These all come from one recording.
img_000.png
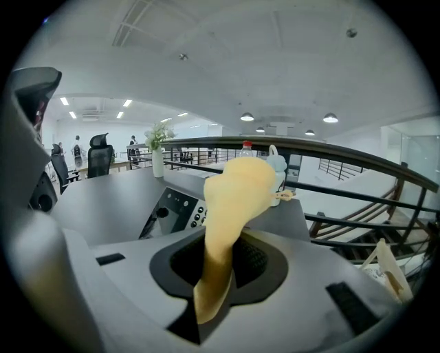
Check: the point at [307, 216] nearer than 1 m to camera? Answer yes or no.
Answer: yes
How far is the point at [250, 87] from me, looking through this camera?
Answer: 2.86 m
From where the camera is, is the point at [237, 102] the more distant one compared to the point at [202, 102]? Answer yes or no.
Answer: yes
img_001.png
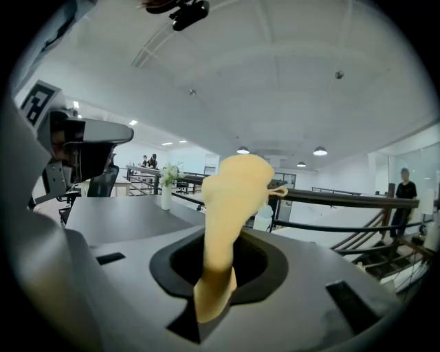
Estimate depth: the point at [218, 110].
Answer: 3.25 m
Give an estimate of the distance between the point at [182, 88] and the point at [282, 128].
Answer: 3.68 m
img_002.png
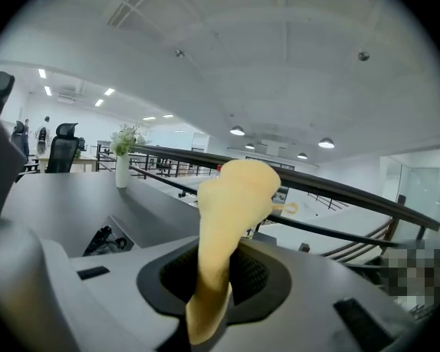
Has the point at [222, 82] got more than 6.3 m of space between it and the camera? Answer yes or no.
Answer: no
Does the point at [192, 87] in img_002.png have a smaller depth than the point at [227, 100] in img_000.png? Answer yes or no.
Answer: yes
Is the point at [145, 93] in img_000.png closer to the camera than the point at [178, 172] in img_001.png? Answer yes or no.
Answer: no
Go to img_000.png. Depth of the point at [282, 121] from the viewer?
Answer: 4.54 m
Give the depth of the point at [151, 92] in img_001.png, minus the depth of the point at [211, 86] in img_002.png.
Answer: -1.09 m
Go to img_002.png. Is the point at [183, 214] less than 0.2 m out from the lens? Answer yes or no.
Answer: no
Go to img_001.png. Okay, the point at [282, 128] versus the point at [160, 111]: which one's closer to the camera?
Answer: the point at [160, 111]
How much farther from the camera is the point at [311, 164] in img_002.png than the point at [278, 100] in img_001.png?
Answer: 2.52 m
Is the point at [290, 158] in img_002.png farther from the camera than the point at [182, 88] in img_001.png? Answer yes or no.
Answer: yes
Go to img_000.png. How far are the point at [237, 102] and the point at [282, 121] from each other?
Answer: 2.52 m
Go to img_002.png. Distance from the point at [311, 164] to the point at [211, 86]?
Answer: 5.50 m
